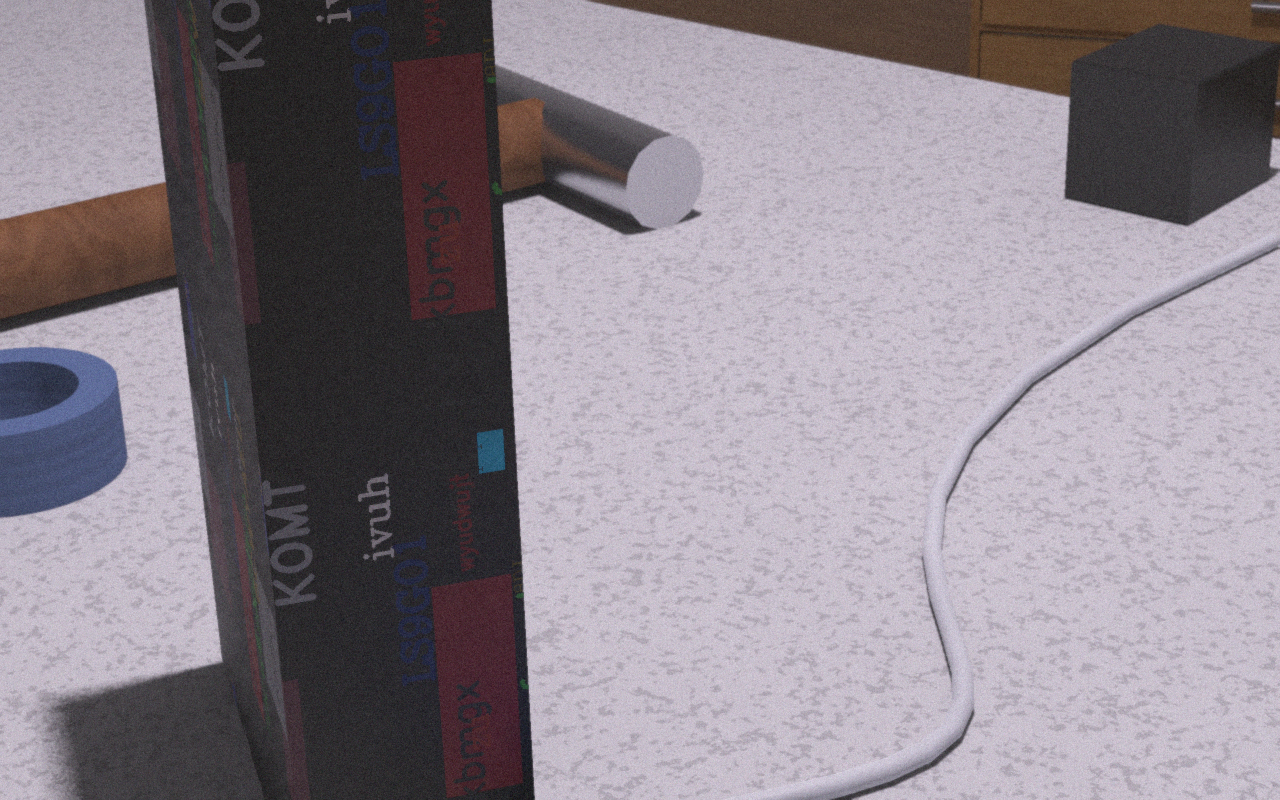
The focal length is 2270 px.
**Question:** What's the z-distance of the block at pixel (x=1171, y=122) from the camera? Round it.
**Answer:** approx. 62 cm

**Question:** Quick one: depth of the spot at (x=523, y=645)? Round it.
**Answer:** approx. 34 cm

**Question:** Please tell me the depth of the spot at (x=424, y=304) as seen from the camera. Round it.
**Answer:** approx. 31 cm

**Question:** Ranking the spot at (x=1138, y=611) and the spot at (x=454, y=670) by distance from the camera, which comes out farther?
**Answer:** the spot at (x=1138, y=611)

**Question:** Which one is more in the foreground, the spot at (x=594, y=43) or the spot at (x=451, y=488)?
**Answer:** the spot at (x=451, y=488)

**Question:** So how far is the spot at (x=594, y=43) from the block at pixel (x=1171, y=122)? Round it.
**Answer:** approx. 26 cm

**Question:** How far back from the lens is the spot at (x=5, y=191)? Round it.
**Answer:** approx. 68 cm

